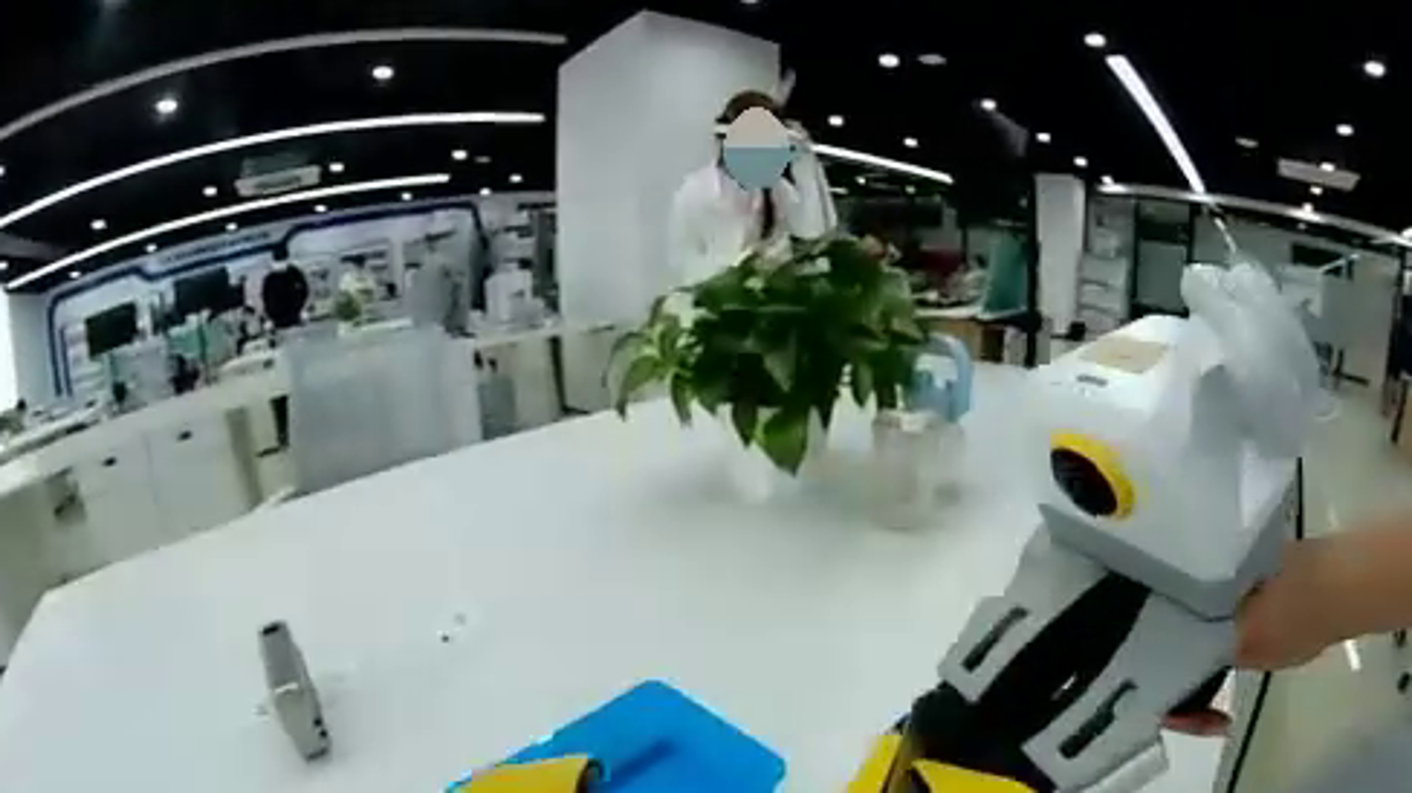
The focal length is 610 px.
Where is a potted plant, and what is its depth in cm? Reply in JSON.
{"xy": [762, 345], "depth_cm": 66.1}
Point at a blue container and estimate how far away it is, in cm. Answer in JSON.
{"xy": [690, 785], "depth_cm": 36.1}
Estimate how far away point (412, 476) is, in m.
0.92
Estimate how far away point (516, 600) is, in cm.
57.6
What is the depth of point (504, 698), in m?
0.43
